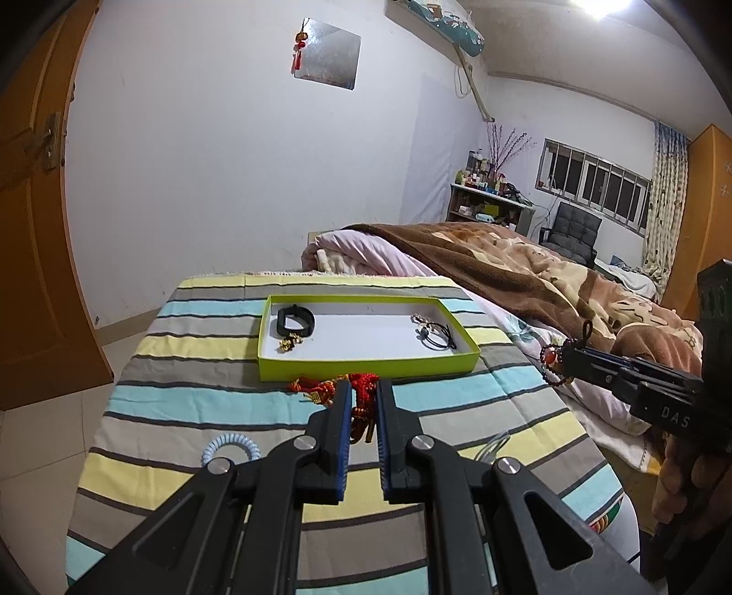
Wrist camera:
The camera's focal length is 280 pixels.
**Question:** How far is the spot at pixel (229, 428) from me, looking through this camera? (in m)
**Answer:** about 0.238 meters

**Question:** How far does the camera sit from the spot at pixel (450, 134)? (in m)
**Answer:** about 1.959 meters

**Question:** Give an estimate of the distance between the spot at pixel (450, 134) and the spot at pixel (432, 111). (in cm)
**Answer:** about 34.5 centimeters

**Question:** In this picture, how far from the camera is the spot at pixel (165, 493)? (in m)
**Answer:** about 0.158 meters

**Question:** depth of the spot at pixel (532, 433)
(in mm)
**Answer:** about 271 millimeters

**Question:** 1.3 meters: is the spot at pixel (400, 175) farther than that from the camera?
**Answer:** yep

